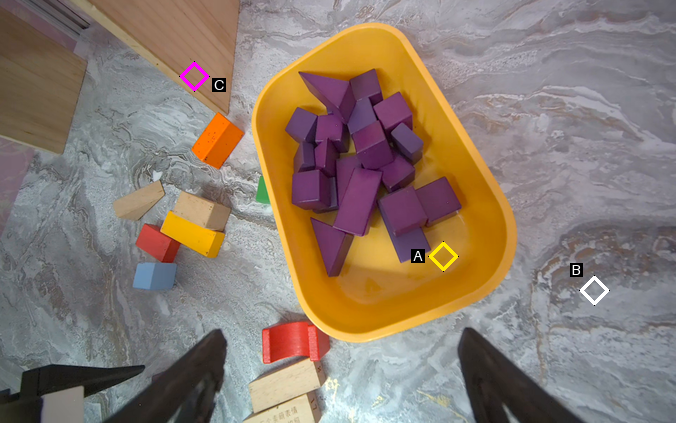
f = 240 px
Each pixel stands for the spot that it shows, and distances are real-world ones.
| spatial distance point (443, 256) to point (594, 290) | 4.4 in |
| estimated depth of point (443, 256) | 8.5 in |
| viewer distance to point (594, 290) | 7.3 in |
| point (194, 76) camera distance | 11.5 in |
